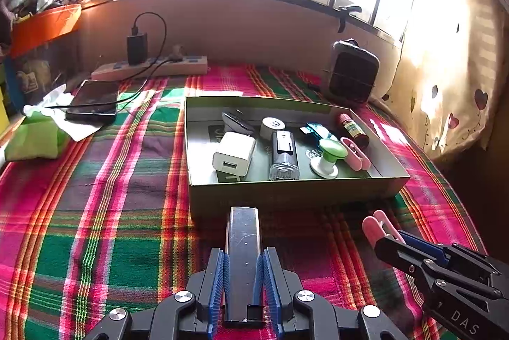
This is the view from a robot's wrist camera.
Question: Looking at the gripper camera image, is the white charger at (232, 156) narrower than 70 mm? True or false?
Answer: True

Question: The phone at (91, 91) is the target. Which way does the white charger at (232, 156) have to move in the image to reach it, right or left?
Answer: left

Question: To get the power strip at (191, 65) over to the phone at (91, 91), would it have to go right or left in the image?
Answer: left

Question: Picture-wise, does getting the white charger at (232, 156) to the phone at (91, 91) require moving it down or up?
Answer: up

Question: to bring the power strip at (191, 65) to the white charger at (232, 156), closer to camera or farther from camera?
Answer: closer

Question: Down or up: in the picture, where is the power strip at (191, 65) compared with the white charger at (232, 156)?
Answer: up

